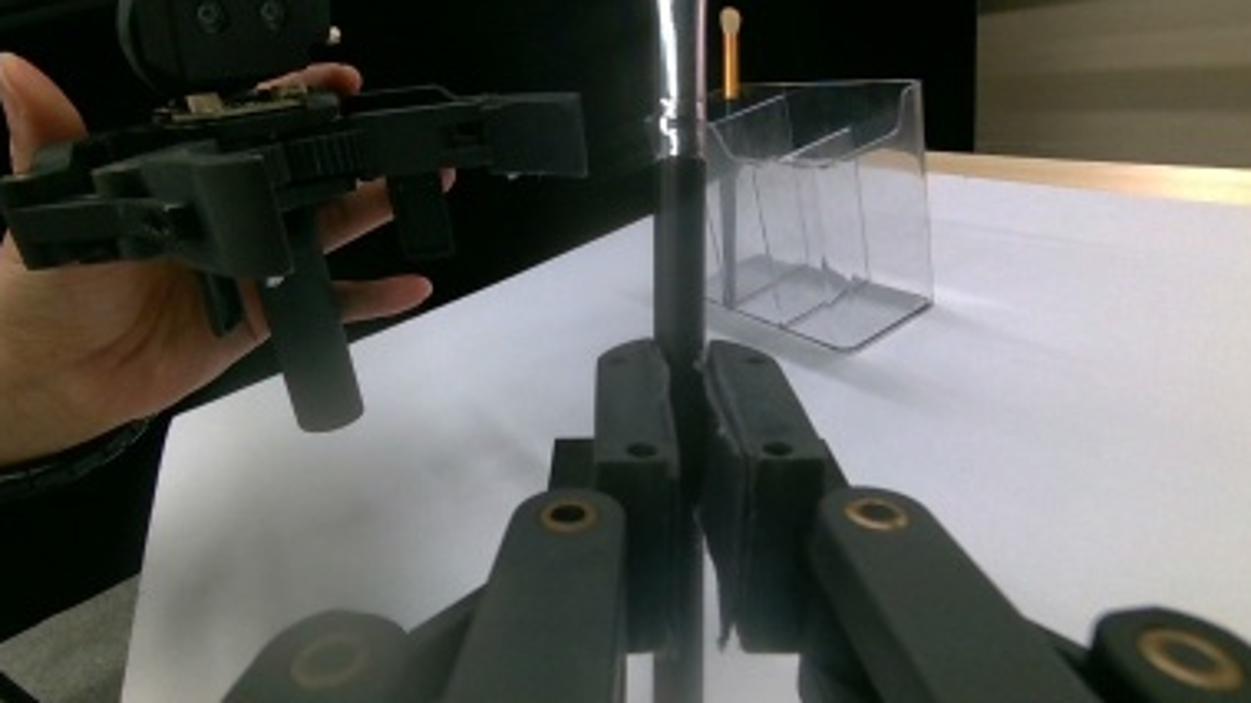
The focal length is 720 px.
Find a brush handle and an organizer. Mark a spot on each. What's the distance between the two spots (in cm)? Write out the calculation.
Brush handle: pixel (681, 262), depth ≈ 8.7 cm
Organizer: pixel (820, 212), depth ≈ 28.3 cm
Difference across the image ≈ 8.5 cm
Depth difference = 28.3 - 8.7 = 19.6 cm
Total distance = √(difference across the image² + depth difference²) = √(8.5² + 19.6²) = 21.4 cm
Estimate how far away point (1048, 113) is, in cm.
145.0
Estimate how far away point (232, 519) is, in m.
0.330
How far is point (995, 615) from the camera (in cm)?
5.4
